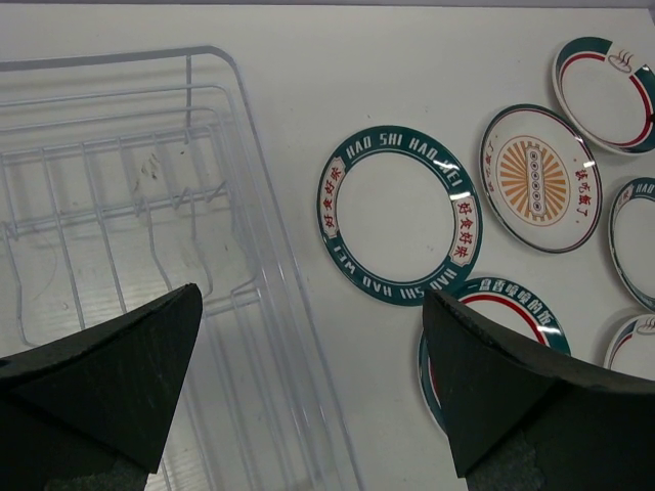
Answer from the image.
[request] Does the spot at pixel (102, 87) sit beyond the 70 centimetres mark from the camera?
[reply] no
